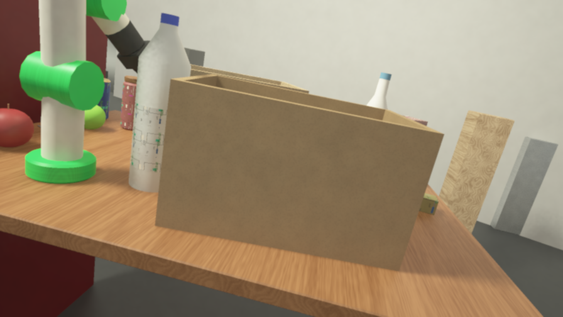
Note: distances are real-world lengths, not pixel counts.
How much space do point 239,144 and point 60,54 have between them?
0.331 meters

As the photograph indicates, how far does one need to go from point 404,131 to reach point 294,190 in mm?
175

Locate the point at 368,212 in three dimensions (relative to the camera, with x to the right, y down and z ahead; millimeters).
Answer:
(128, 80, 500)

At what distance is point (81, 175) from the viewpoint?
0.600m

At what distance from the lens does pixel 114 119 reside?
1.071 meters

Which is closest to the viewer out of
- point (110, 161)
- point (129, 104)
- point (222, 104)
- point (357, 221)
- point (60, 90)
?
point (222, 104)

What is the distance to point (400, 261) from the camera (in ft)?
1.706

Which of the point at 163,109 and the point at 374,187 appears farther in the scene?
the point at 163,109

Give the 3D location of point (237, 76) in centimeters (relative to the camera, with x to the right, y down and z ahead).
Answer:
(-12.0, -22.5, 93.0)

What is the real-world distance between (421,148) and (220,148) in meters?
0.280

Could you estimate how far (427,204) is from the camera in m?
0.803

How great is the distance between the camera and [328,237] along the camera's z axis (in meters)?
0.512

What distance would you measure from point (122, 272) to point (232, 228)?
4.153 feet

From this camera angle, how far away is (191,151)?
48.0 cm

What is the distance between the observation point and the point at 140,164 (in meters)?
0.609

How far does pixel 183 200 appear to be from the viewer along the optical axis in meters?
0.500

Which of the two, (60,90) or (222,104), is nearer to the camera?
(222,104)
